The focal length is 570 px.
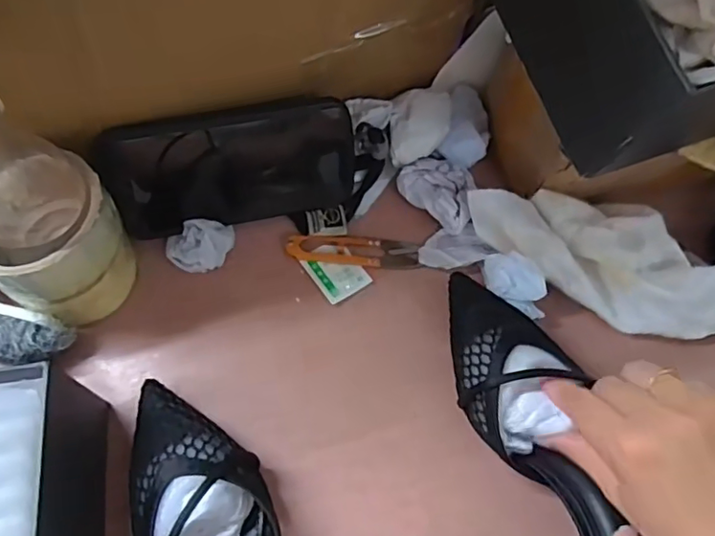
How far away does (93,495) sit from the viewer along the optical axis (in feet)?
1.07

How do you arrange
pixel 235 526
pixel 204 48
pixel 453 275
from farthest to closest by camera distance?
pixel 453 275 > pixel 204 48 > pixel 235 526

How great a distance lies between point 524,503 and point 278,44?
1.076 feet

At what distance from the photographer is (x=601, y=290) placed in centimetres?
41.2

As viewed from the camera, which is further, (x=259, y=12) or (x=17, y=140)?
(x=259, y=12)

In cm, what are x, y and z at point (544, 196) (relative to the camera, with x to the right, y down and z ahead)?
(13.1, -5.0, 40.9)

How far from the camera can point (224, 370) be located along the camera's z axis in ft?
1.26

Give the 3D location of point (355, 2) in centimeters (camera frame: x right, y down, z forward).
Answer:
(-0.1, -17.0, 36.7)

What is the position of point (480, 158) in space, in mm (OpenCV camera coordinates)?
(95, -84, 446)

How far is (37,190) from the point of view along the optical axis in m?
0.32

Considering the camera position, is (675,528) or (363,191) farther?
(363,191)

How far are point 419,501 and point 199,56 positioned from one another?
313 millimetres

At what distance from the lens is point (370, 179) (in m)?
0.44

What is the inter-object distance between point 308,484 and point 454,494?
0.09 meters

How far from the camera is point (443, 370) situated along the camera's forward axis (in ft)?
1.25

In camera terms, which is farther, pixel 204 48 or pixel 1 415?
pixel 204 48

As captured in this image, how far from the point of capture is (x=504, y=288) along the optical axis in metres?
0.39

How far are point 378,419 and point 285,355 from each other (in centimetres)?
7.5

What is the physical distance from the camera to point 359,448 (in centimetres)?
36.7

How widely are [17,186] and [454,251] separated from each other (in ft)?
0.93

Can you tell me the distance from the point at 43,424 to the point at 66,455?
0.03 metres

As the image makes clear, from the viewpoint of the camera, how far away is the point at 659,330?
39.3 cm

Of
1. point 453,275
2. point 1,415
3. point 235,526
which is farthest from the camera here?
point 453,275
